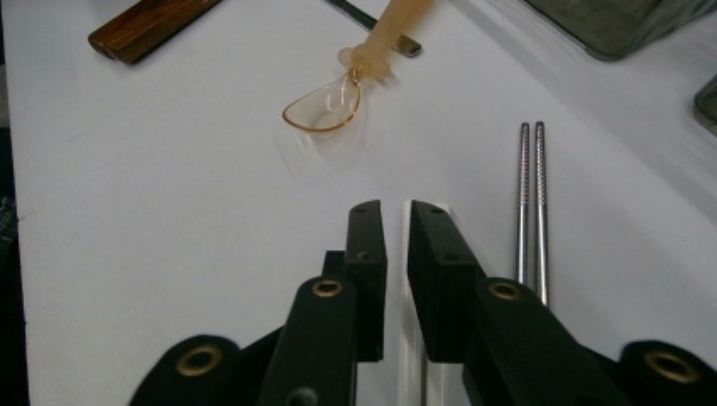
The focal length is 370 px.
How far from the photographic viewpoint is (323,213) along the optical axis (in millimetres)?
144

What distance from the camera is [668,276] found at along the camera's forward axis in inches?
4.61

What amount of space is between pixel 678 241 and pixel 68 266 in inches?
8.89

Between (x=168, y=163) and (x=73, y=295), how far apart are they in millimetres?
64

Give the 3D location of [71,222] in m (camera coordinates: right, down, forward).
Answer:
(-0.124, 0.008, 0.157)

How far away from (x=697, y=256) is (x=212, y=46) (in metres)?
0.236

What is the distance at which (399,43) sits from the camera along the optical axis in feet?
0.606

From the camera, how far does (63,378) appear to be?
125 millimetres

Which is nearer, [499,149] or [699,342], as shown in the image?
[699,342]

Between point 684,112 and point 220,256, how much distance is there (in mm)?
192

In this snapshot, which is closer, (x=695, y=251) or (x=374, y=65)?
(x=695, y=251)

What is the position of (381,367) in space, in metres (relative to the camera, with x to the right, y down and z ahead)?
(0.007, 0.052, 0.115)

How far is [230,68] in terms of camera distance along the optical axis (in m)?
0.194

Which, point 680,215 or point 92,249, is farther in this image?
point 92,249

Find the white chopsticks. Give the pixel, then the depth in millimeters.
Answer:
(411, 356), 116 millimeters

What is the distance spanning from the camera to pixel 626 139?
0.143 m

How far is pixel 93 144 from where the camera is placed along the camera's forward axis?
179 mm

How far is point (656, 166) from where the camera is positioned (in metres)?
0.136
